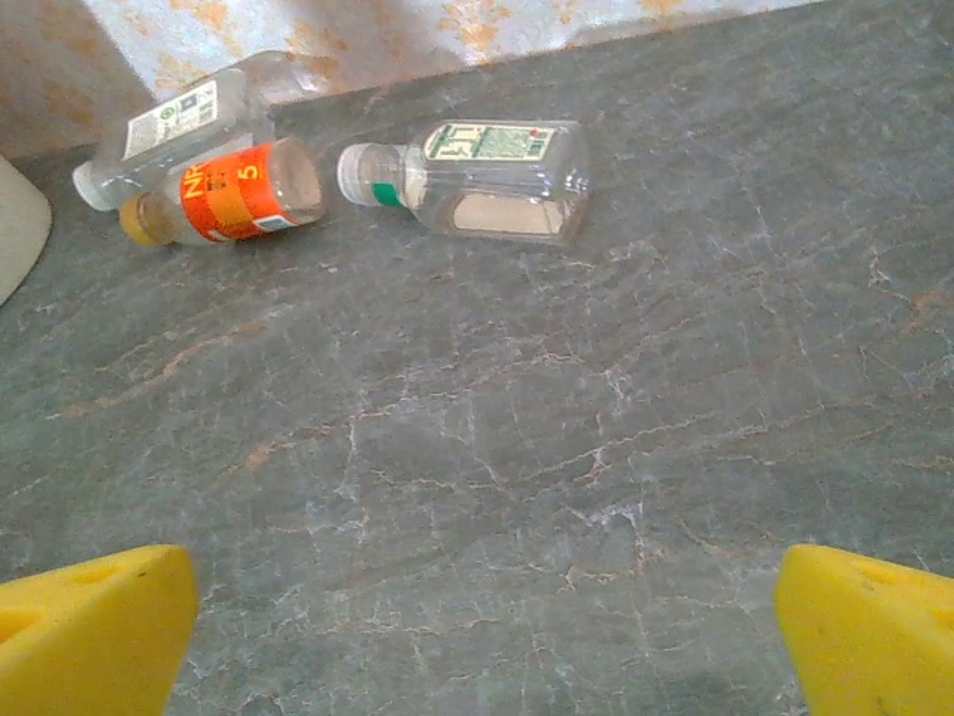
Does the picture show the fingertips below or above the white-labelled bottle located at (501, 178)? below
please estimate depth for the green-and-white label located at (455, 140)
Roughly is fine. approximately 34 cm
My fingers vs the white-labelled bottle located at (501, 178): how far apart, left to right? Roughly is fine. right: 1 cm
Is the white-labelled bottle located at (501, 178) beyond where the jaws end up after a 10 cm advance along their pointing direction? yep
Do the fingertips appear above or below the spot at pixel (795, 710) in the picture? above
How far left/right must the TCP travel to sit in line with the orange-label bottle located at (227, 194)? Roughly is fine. left: 17 cm
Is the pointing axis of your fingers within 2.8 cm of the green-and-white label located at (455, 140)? nope
